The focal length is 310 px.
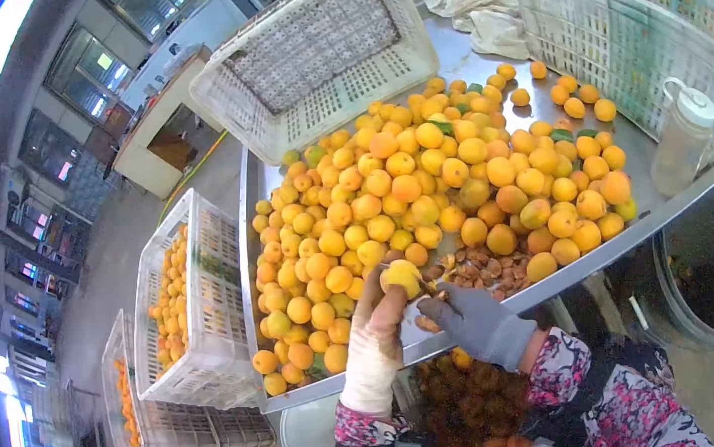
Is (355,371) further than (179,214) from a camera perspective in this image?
No

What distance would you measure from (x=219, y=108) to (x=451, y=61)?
0.591 meters

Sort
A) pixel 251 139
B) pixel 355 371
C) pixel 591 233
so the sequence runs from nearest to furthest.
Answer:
pixel 355 371 → pixel 591 233 → pixel 251 139

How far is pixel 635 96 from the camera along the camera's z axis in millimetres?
345

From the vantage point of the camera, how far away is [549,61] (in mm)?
526

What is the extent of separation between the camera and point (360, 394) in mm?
296

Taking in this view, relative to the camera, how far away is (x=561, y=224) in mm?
340

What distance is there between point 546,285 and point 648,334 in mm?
363

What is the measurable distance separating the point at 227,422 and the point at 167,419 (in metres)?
0.225

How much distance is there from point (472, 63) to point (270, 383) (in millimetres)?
837

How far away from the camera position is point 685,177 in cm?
28.2

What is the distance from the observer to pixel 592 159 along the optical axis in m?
0.371

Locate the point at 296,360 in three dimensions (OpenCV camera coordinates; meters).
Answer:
(-0.108, 0.227, 0.478)

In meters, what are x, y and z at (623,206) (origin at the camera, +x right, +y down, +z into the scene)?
(0.373, -0.037, 0.315)

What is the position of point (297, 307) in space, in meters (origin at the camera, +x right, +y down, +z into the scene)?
(-0.103, 0.139, 0.498)

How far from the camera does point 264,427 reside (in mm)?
880

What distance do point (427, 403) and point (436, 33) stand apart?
0.989 m

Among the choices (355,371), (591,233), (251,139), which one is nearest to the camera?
(355,371)

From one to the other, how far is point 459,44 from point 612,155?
0.566 m

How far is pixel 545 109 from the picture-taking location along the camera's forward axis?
54.7cm

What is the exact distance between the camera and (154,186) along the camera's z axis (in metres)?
1.962

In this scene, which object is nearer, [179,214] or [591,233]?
[591,233]
